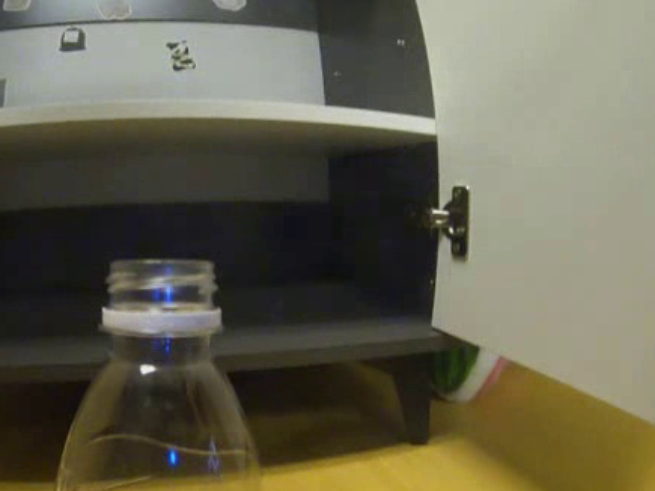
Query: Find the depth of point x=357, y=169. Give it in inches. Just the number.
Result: 22.5
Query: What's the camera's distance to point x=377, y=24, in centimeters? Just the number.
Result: 51.1
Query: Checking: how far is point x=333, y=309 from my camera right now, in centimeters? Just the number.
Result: 47.5
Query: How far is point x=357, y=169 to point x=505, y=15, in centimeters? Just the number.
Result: 29.6
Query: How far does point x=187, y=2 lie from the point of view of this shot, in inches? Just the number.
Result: 22.7
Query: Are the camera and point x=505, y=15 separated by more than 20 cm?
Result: Yep
